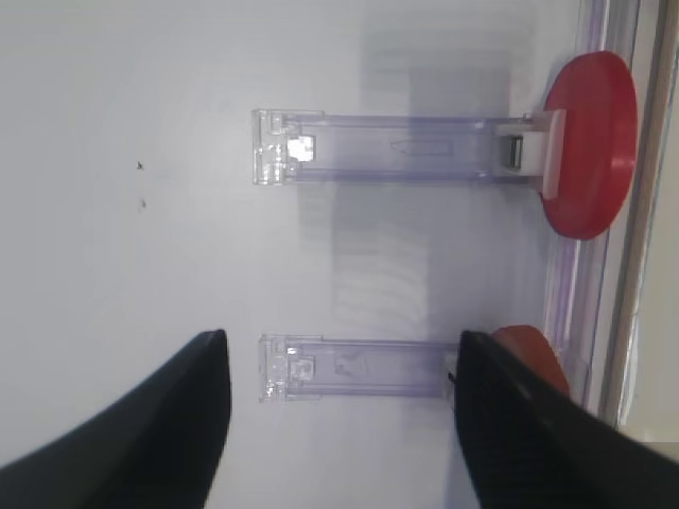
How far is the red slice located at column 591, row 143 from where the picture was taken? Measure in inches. around 8.2 inches
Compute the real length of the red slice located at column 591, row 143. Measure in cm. around 7.6 centimeters
